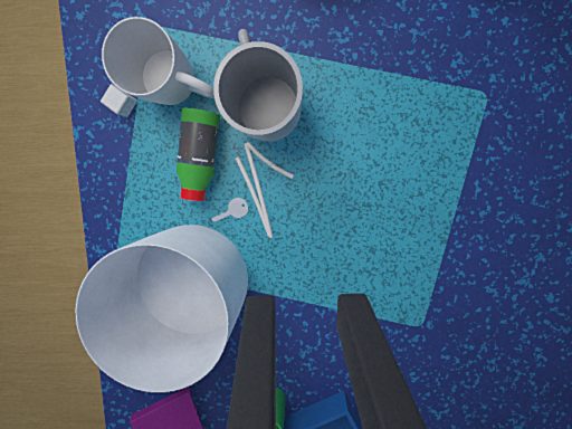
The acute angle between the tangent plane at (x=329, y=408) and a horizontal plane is 90 deg.
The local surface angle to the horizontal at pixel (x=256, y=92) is 0 deg.
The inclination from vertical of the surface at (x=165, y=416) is 66 deg.
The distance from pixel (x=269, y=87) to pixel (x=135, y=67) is 165 mm.
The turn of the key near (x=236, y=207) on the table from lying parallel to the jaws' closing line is 15 deg.
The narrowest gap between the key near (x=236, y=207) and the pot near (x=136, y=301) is 12 mm.
